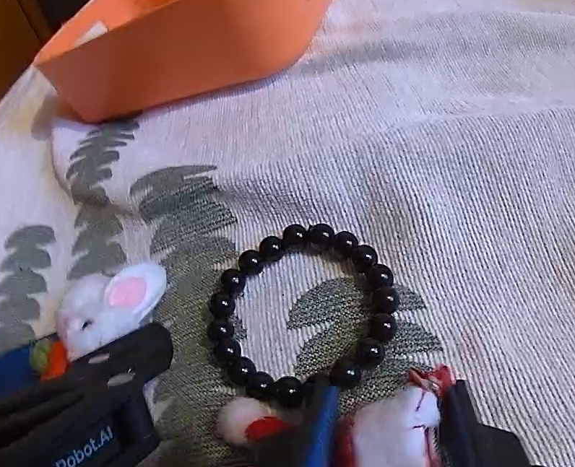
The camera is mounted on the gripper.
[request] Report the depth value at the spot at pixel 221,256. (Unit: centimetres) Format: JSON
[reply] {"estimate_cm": 17.4}
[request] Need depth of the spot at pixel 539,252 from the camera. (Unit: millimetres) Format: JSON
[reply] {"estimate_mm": 136}
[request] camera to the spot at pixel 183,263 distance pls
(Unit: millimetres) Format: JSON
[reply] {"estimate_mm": 182}
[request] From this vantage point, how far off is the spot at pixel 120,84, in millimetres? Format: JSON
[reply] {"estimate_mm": 253}
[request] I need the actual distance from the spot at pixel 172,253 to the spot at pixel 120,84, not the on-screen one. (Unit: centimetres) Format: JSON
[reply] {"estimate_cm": 13.1}
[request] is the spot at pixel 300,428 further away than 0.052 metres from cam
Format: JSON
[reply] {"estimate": true}
